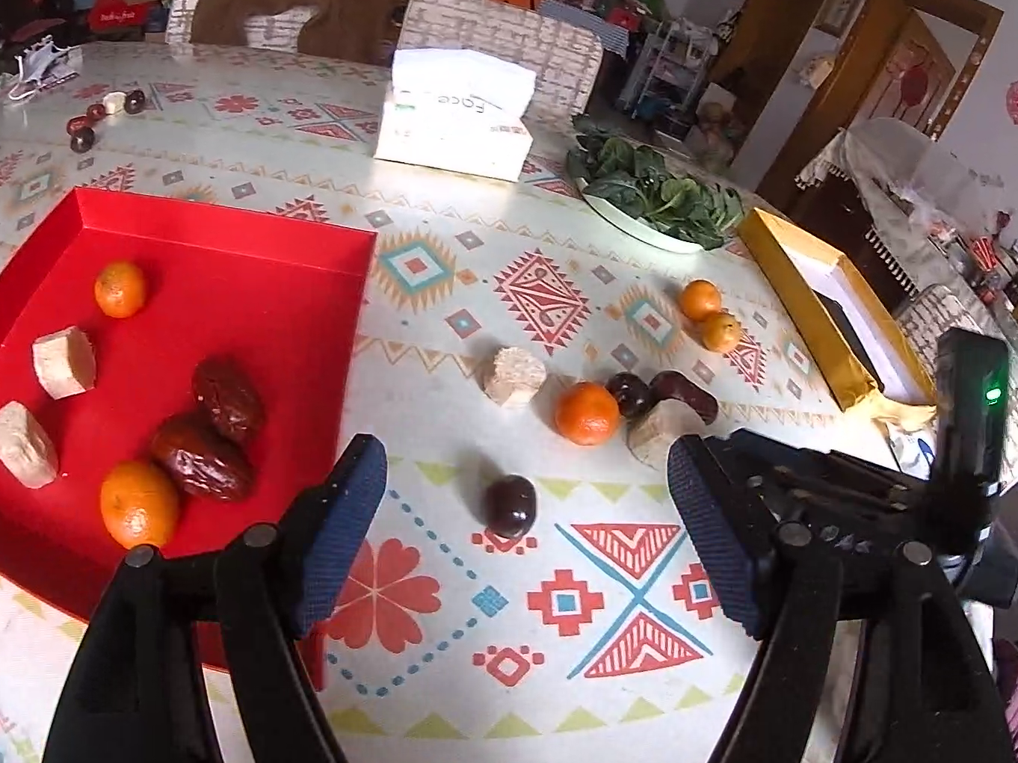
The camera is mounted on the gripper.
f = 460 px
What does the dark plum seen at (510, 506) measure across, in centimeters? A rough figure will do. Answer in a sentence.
The dark plum seen at (510, 506) is approximately 2 cm in width.
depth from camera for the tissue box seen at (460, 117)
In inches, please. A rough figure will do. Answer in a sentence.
The tissue box seen at (460, 117) is at a depth of 15 in.
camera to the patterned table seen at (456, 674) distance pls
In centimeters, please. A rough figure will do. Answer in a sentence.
In this image, the depth of the patterned table seen at (456, 674) is roughly 14 cm.
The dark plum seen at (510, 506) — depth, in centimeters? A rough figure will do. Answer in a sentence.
In this image, the depth of the dark plum seen at (510, 506) is roughly 18 cm.
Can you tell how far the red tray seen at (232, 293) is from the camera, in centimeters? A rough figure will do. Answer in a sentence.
In camera coordinates, the red tray seen at (232, 293) has a depth of 23 cm.
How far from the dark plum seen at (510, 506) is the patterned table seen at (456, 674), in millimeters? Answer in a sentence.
Measured in 3D, the distance from the patterned table seen at (456, 674) to the dark plum seen at (510, 506) is 78 mm.
